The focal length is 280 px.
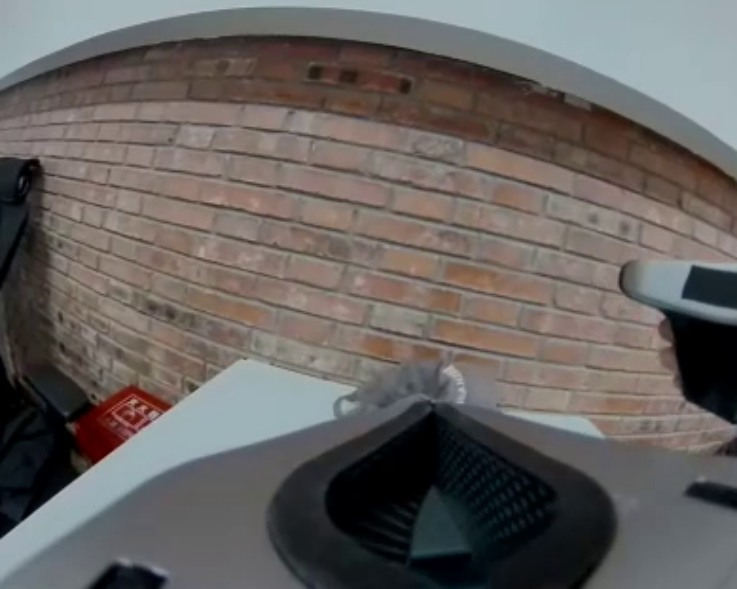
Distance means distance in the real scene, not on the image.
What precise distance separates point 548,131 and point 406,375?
1.855ft

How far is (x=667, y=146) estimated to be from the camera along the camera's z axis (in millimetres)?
386

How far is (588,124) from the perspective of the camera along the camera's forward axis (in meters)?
0.424

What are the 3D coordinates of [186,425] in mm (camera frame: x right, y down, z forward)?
(-280, 199, 403)

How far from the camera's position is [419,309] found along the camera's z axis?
56.0 cm

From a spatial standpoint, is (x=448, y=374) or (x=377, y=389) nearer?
(x=448, y=374)

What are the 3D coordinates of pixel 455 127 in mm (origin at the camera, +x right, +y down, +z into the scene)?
(161, -326, 482)

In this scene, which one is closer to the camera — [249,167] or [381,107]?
[381,107]

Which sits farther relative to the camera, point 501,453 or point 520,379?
point 520,379

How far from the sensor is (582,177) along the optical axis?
0.451 meters

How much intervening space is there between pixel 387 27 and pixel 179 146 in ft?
1.774

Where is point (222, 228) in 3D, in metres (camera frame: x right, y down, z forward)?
(-0.322, -0.137, 0.604)

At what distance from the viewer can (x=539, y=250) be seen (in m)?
0.498

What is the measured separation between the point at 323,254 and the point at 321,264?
0.064 ft

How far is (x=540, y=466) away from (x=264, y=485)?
68 mm

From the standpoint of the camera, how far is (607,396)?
52.7 centimetres

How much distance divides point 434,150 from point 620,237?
1.470 feet

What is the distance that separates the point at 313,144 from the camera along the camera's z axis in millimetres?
538

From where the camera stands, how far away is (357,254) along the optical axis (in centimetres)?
56.1

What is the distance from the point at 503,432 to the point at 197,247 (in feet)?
2.319

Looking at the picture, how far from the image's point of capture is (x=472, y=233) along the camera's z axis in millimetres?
515
